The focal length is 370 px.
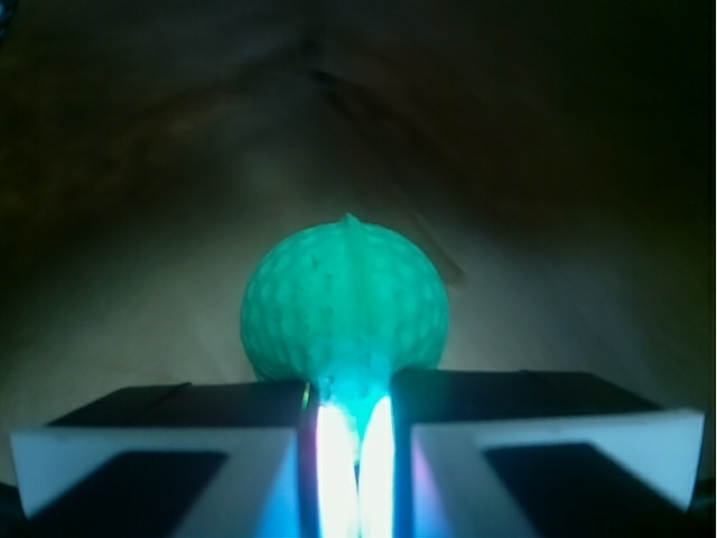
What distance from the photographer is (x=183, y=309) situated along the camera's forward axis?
0.352ft

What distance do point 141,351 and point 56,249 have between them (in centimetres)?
4.4

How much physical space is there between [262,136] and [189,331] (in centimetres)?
6.7

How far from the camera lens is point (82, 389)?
10.1cm

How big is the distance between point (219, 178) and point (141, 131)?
0.033m

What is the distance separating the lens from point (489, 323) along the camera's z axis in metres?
0.109

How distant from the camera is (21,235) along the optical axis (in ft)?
0.366

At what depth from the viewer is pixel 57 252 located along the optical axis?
111 mm

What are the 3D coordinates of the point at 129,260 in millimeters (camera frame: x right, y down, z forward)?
(-64, -4, 110)

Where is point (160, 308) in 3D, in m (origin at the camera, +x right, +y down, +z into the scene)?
(-0.053, 0.010, 0.107)

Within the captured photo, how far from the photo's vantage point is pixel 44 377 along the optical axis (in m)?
0.102

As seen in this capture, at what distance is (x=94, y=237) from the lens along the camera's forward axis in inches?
4.41

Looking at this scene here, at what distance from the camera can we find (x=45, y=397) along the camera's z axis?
10.1 centimetres
